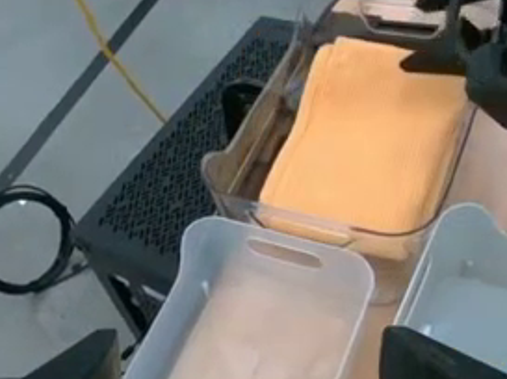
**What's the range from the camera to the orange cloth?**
~492 millimetres

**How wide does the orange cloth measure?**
~135 millimetres

